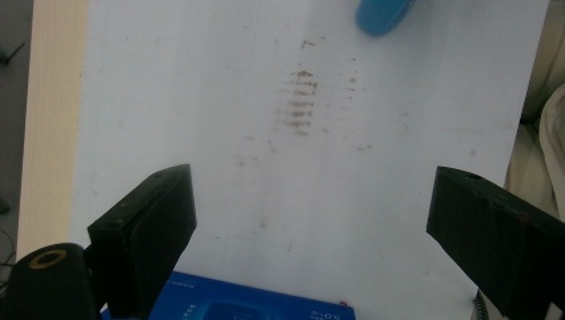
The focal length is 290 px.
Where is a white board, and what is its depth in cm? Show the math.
Pixel: (315, 115)
Endpoints: (76, 160), (507, 160)
Apparent size = 507 − 76 = 431 px
Physical size ≈ 50.1 cm
Depth = focal length × physical size ÷ apparent size = 290 × 50.1 ÷ 431 = 33.7 cm
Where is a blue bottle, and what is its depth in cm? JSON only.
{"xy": [379, 15], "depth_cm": 26.3}
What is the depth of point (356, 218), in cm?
33.3
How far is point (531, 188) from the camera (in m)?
0.417
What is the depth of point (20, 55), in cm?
107.8
